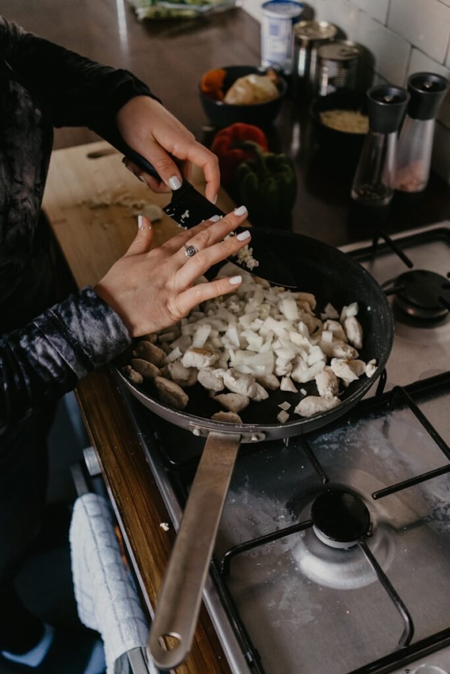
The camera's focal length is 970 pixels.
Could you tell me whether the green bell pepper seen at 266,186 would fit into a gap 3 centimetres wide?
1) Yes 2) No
2)
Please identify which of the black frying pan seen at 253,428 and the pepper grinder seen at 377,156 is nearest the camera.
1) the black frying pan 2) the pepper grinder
1)
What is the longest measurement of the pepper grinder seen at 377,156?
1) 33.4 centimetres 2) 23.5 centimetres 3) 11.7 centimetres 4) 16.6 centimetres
4)
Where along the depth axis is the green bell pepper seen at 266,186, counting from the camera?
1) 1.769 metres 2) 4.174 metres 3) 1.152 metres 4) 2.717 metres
3)
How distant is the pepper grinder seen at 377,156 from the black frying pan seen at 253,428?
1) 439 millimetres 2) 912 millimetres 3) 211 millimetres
1)
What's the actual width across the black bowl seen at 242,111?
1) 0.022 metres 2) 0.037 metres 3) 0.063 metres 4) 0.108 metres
4)
